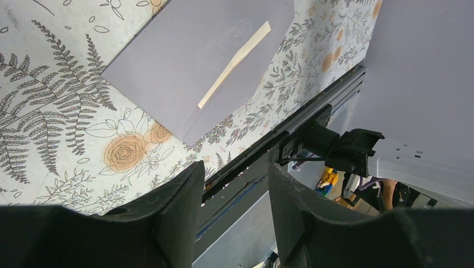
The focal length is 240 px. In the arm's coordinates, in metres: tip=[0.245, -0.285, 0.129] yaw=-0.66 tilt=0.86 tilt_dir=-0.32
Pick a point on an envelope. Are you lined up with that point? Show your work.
Envelope: pixel (165, 71)
Going straight down, the gripper lands at: (138, 105)
Error right in the image ≈ 0.031 m
Error up in the image ≈ 0.024 m
Image right, in the arm's axes = (cos(yaw), sin(yaw)) = (cos(-0.66), sin(-0.66)) = (0.790, -0.613)
Image up, in the arm's axes = (-sin(yaw), cos(yaw)) = (0.613, 0.790)
Move = error right × image right + error up × image up = 0.031 × (0.790, -0.613) + 0.024 × (0.613, 0.790) = (0.039, 0.000) m
New position = tip + move = (0.245, -0.285) + (0.039, 0.000) = (0.284, -0.285) m
Distance to move = √(0.039² + 0.000²) = 0.039 m
Lined up (within 0.02 m)? 0.039 ≥ 0.02, so no
